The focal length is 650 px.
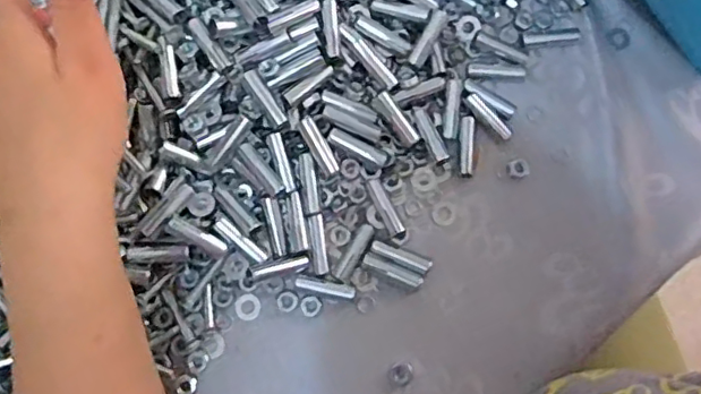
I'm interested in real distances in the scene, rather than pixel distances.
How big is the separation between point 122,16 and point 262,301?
7.83 inches

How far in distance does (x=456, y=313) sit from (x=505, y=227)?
0.06 meters

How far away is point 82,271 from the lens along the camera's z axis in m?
0.28

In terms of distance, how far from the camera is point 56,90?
0.879 ft

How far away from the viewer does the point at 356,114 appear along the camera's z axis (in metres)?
0.42

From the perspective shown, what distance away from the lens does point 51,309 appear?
27.5 centimetres

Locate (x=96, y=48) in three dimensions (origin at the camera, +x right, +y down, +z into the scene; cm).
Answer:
(-10.7, -6.3, 27.4)

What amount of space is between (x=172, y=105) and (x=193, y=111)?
0.01 metres

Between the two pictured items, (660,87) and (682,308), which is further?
(682,308)

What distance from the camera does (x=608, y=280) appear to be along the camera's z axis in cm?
41.9

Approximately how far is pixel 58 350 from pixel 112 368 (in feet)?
0.08

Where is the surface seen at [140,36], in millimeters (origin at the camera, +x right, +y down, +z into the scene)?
(-129, -99, 399)

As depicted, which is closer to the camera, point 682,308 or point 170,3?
point 170,3

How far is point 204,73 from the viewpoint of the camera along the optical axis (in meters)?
0.40

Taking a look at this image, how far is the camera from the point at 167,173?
0.41 meters

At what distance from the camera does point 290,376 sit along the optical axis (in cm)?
40.1

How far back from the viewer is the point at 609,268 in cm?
42.0

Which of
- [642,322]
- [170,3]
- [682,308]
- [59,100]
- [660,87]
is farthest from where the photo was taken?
[682,308]

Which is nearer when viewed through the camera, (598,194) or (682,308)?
(598,194)

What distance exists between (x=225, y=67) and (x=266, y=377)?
192 mm

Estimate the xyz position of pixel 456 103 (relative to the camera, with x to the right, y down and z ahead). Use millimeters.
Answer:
(71, -62, 431)

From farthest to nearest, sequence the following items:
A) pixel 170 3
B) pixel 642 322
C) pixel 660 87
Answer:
pixel 642 322
pixel 660 87
pixel 170 3

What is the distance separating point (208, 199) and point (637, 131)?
287 mm
